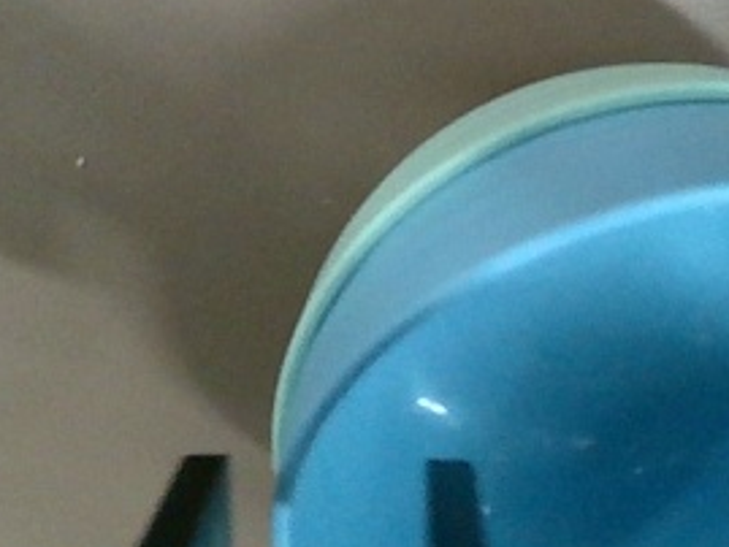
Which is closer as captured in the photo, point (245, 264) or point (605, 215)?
point (605, 215)

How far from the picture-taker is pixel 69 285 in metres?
0.226

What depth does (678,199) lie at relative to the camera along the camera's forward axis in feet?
0.438

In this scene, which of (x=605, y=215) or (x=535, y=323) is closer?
(x=605, y=215)

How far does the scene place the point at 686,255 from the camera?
0.203 metres

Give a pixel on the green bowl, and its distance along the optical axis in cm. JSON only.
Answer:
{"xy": [453, 144], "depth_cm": 17.4}

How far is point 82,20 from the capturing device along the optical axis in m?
0.197

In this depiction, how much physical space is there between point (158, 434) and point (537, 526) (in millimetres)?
88

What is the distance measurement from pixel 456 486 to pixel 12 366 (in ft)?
0.399

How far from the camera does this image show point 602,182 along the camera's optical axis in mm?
142

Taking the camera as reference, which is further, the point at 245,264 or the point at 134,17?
the point at 245,264

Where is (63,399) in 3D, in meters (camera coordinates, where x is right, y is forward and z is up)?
(-0.067, 0.241, -0.028)

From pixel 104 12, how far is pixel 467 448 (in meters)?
0.113

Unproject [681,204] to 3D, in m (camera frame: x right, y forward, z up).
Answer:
(0.041, 0.134, 0.009)

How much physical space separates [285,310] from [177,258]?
26mm

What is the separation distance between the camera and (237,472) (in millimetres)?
254

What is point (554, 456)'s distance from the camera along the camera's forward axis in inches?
8.78

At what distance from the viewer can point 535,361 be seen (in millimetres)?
217
